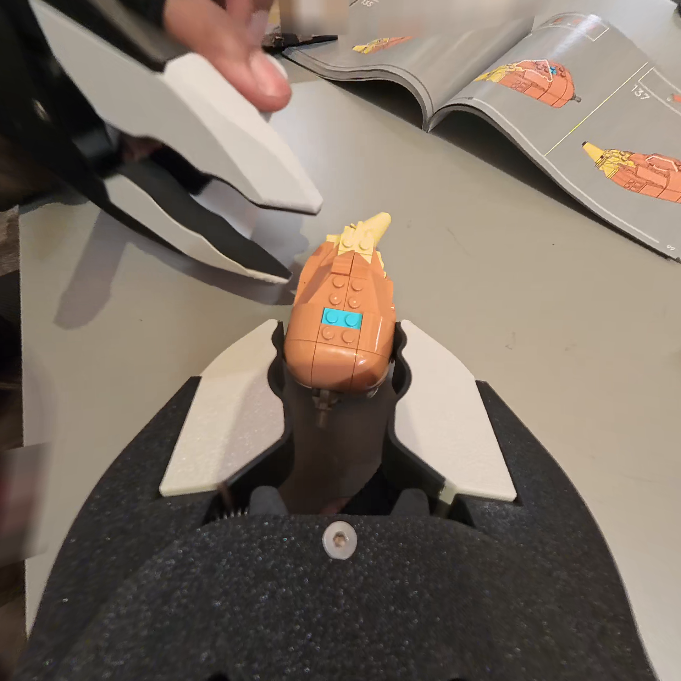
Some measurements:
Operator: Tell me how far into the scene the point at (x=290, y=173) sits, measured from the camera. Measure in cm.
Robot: 9.8 cm
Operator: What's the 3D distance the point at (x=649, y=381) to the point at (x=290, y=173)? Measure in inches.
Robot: 7.6 in
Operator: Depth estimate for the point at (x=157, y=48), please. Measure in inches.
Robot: 3.1 in
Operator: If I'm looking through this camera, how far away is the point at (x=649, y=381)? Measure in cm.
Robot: 14.2 cm
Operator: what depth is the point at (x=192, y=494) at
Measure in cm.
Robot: 6.0 cm
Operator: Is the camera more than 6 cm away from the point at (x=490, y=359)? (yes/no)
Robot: yes
